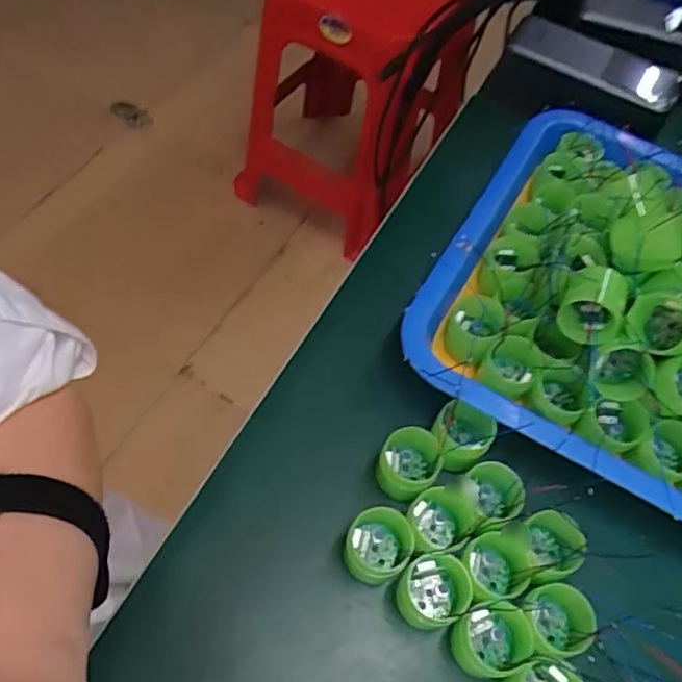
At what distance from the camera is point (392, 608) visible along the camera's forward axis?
30.1 centimetres

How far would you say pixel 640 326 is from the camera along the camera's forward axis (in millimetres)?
320

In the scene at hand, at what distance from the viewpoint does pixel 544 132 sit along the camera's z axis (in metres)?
0.429

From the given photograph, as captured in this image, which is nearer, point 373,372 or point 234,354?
point 373,372

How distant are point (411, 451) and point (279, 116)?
768 mm

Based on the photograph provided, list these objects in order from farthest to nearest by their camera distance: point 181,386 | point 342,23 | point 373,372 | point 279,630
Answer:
1. point 181,386
2. point 342,23
3. point 373,372
4. point 279,630

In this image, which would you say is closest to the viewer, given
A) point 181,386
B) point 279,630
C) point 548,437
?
point 279,630

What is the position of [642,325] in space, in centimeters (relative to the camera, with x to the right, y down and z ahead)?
(15.3, -0.8, 32.1)

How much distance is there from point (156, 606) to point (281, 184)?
2.619 feet

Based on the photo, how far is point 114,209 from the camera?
1.267 metres

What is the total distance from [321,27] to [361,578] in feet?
2.066

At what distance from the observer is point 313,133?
101.1 cm

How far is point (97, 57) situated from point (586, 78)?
76.6cm

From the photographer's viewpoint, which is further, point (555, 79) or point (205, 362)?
point (205, 362)

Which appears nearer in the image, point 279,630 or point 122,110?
point 279,630

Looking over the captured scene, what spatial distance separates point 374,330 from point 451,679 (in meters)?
0.185

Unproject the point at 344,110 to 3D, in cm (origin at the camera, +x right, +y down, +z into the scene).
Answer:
(0.5, -38.3, 104.8)

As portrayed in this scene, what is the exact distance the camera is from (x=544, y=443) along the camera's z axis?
32.1 centimetres

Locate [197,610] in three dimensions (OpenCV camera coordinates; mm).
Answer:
(-66, 124, 291)

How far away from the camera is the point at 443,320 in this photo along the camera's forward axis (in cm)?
36.0

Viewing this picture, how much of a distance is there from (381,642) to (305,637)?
0.035 meters

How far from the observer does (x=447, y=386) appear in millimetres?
331

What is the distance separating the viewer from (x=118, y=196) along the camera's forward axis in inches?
48.33
